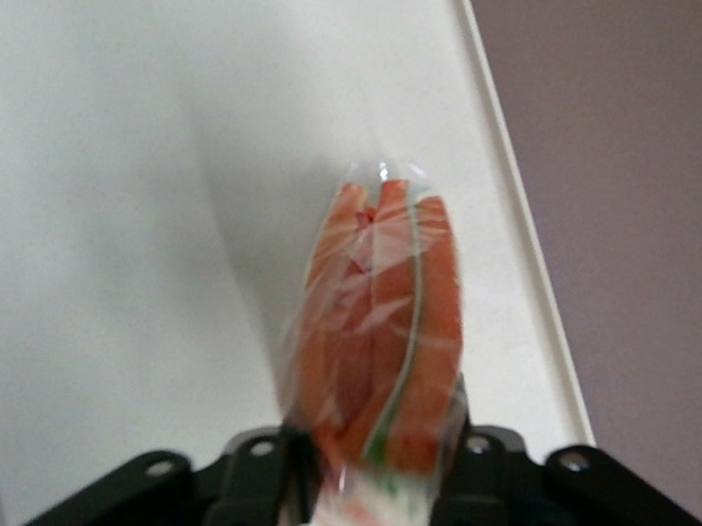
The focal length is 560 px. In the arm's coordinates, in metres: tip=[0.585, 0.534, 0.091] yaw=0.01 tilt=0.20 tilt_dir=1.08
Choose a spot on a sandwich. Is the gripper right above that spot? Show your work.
Sandwich: at (383, 321)
Going straight down, the gripper lands at: (388, 397)
Error right in the image ≈ -0.002 m
Error up in the image ≈ 0.024 m
Image right, in the arm's axes = (cos(yaw), sin(yaw)) = (cos(0.01), sin(0.01)) = (1.000, 0.010)
Image up, in the arm's axes = (-sin(yaw), cos(yaw)) = (-0.010, 1.000)
Move = error right × image right + error up × image up = -0.002 × (1.000, 0.010) + 0.024 × (-0.010, 1.000) = (-0.002, 0.024) m
Goal = tip + move = (0.585, 0.534) + (-0.002, 0.024) = (0.583, 0.558) m
Length of the move = √((-0.002)² + 0.024²) = 0.024 m
Lined up (within 0.02 m)? 0.024 ≥ 0.02, so no
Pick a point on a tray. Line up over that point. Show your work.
Tray: at (129, 148)
Going straight down, the gripper lands at: (388, 397)
Error right in the image ≈ -0.110 m
Error up in the image ≈ 0.085 m
Image right, in the arm's axes = (cos(yaw), sin(yaw)) = (cos(0.01), sin(0.01)) = (1.000, 0.010)
Image up, in the arm's axes = (-sin(yaw), cos(yaw)) = (-0.010, 1.000)
Move = error right × image right + error up × image up = -0.110 × (1.000, 0.010) + 0.085 × (-0.010, 1.000) = (-0.111, 0.084) m
Goal = tip + move = (0.585, 0.534) + (-0.111, 0.084) = (0.474, 0.618) m
Length of the move = √((-0.111)² + 0.084²) = 0.139 m
Lined up before moving (within 0.02 m)? 0.139 ≥ 0.02, so no
